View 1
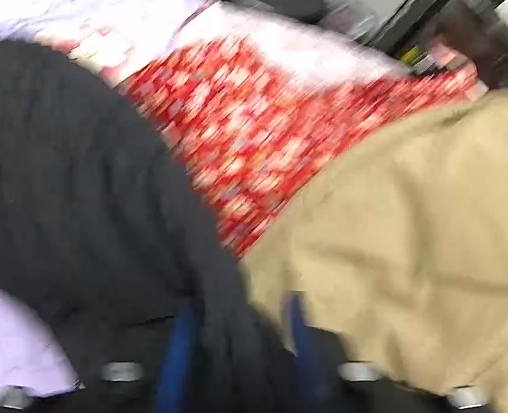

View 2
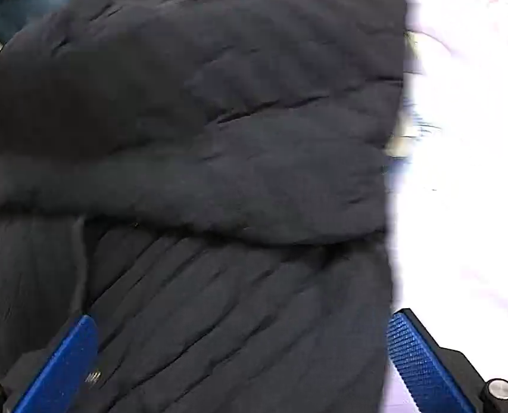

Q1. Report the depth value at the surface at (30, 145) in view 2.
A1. 301 millimetres

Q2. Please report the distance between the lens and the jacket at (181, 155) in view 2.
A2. 262 millimetres

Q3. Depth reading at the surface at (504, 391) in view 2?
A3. 63 millimetres

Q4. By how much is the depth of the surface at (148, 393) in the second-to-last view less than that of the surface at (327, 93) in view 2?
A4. 168 millimetres

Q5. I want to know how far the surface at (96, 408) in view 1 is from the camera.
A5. 62 millimetres

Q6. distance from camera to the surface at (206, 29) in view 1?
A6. 369 millimetres

